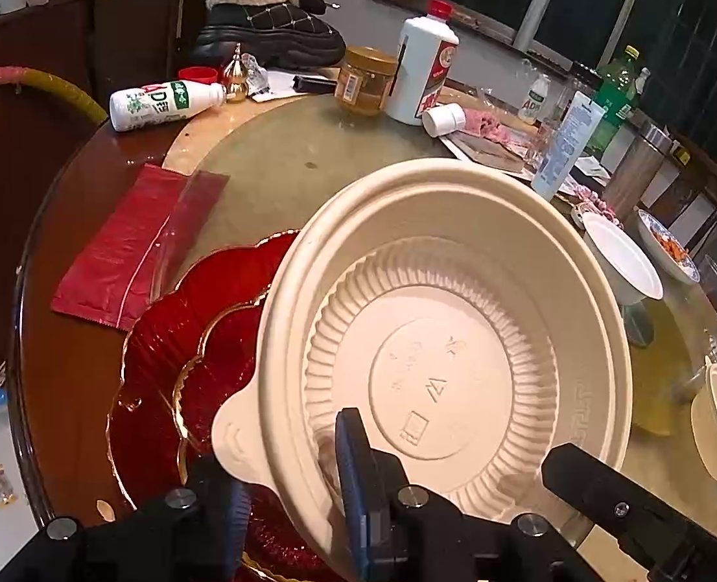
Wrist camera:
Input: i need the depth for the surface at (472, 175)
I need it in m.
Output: Depth: 0.132 metres.
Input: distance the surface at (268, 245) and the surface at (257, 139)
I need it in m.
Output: Around 0.265 metres, point to point.
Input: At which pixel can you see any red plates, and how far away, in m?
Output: (192, 373), 0.159 metres
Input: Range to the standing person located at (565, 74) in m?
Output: I can't answer that: there isn't a standing person in the photo.
